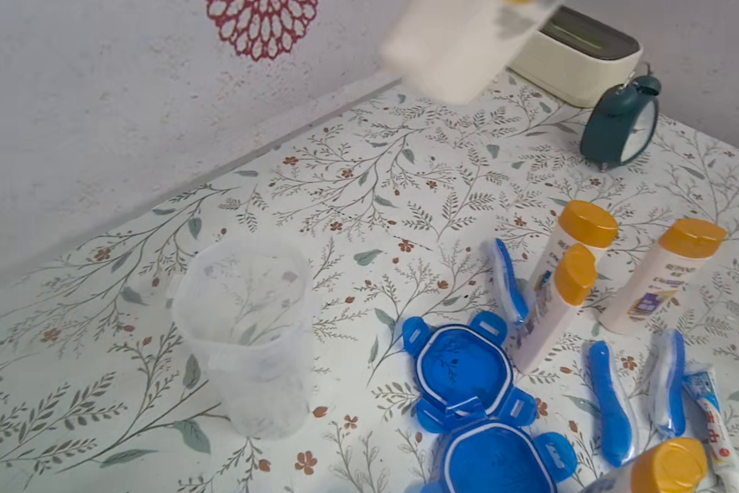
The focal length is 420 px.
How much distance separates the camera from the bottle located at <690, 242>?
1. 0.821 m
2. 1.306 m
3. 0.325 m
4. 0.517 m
3. 0.325 m
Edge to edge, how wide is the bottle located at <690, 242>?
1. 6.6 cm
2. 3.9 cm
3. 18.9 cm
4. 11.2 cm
2. 3.9 cm
